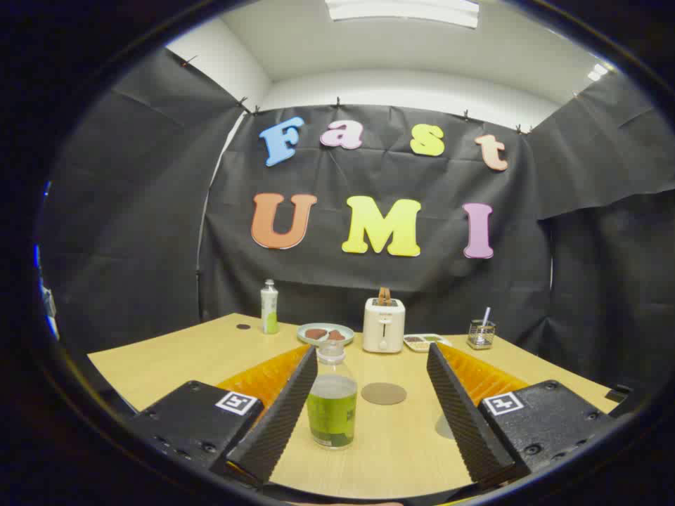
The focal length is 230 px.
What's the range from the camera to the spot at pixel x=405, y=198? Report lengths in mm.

927 mm

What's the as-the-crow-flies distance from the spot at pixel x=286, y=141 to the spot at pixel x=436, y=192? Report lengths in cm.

83.6 cm

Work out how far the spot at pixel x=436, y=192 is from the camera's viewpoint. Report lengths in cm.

90.0 cm

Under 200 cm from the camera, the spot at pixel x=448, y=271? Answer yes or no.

Yes

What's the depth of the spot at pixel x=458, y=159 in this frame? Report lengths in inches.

35.0 in

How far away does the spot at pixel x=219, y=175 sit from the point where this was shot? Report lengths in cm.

103.8 cm

